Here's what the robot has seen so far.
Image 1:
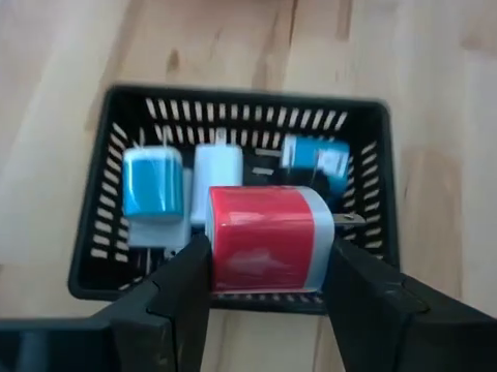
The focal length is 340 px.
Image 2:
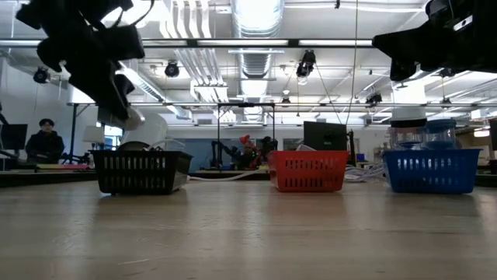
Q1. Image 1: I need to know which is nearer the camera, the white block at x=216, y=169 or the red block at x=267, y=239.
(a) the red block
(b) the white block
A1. a

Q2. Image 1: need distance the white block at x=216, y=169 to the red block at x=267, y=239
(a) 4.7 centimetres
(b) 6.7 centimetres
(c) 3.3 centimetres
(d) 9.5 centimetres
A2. d

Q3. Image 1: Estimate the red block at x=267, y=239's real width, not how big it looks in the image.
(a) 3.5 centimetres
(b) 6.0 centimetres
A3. a

